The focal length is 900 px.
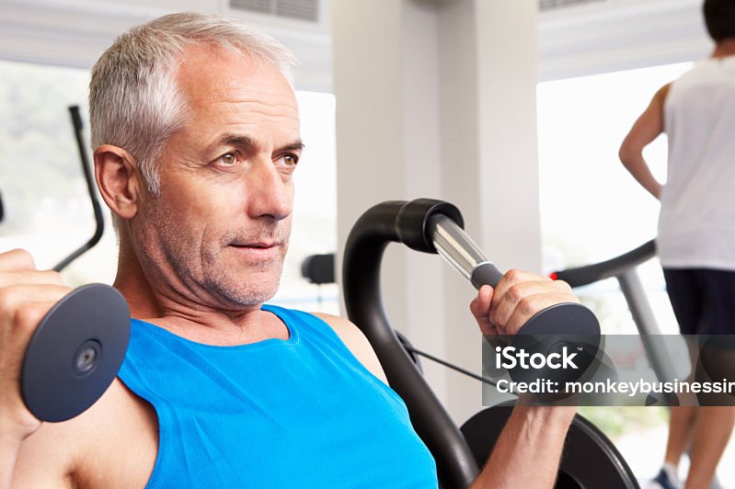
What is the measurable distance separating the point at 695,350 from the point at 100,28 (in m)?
3.66

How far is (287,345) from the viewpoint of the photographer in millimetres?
1134

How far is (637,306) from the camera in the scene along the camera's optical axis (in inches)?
124

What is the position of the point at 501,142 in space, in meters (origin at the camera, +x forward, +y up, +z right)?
(3.34, 0.38, 0.50)

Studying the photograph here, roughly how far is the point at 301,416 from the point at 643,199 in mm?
4330

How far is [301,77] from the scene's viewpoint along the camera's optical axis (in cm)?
562

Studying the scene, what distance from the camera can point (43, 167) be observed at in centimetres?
496

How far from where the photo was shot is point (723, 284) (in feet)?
8.11

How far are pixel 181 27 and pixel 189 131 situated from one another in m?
0.14

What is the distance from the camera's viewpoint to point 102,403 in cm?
90

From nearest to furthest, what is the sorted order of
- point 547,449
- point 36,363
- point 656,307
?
1. point 36,363
2. point 547,449
3. point 656,307

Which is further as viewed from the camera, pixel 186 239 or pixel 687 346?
pixel 687 346

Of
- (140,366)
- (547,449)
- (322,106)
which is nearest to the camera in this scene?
(140,366)

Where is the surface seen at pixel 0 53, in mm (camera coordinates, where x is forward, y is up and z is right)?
(4727, 990, -1904)

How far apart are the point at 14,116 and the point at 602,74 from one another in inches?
129

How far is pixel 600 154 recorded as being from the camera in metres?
5.17

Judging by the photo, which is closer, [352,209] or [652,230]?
[352,209]

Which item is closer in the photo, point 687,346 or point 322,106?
point 687,346

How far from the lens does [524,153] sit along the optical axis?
340cm

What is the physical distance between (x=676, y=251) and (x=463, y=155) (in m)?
1.01

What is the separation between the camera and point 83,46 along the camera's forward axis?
4.97 metres

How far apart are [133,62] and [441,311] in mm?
2392

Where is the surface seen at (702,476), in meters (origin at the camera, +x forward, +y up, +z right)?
(2.47, -0.65, 0.94)
